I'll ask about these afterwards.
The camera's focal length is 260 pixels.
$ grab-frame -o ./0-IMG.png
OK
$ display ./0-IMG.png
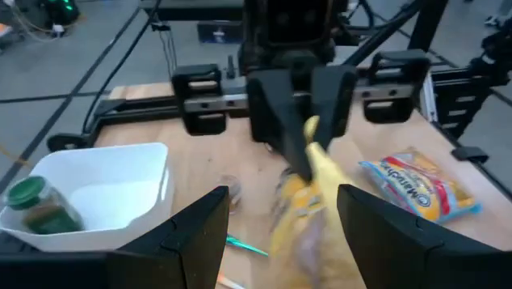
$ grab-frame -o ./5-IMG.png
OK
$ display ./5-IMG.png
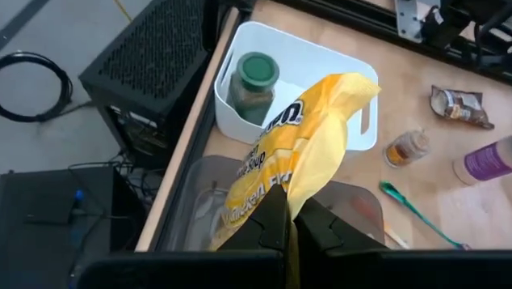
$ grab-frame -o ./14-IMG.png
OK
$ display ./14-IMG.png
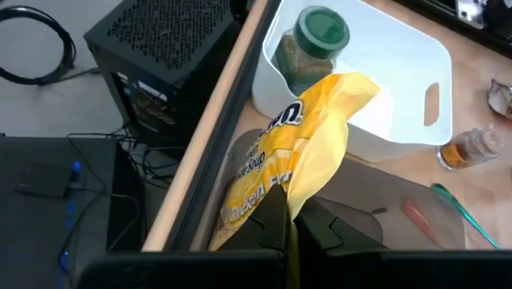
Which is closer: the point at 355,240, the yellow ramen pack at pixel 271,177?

the point at 355,240

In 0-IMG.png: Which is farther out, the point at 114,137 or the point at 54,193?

the point at 114,137

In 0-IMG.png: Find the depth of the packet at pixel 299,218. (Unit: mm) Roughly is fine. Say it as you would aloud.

one hundred thirty-four millimetres

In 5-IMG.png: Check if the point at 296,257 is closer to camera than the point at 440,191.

yes

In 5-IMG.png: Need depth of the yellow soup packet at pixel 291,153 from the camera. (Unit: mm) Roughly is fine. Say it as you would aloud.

one hundred two millimetres

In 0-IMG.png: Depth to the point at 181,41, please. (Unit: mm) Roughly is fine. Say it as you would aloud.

three thousand two hundred twenty-six millimetres

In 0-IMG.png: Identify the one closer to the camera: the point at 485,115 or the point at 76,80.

the point at 485,115

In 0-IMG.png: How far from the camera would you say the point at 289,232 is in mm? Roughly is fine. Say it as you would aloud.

one hundred thirty-eight millimetres

